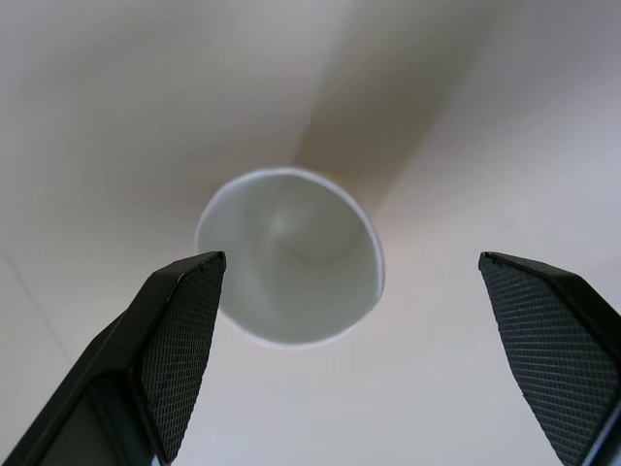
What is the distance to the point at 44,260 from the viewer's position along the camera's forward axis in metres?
0.274

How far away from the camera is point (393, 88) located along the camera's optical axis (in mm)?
208

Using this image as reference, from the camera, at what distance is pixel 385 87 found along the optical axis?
0.208m

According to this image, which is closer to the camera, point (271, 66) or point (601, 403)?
point (601, 403)

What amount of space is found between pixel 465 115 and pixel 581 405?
174 mm

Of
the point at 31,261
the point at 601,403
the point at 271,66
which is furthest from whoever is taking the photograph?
the point at 31,261

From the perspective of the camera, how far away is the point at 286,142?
22.3 cm

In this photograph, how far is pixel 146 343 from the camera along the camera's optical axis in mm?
61

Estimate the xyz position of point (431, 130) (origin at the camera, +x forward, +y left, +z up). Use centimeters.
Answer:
(21.1, -6.7, 5.8)

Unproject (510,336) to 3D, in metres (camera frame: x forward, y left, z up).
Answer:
(0.090, -0.047, -0.024)

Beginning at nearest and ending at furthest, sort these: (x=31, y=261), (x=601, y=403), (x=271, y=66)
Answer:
(x=601, y=403), (x=271, y=66), (x=31, y=261)

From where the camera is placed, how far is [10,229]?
0.883 ft

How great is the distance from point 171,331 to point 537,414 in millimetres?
76

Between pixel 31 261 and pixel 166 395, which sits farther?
pixel 31 261

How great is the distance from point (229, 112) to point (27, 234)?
176 millimetres

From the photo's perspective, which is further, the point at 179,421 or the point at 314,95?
the point at 314,95

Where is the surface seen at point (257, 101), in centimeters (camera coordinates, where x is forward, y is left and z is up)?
(21.8, 3.0, 7.6)

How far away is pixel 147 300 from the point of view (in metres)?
0.069

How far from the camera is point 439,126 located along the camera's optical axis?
0.690 ft

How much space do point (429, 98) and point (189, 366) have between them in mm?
187

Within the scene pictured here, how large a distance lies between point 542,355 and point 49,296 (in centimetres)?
32.0

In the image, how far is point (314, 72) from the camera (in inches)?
8.25

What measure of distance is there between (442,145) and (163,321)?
189 millimetres
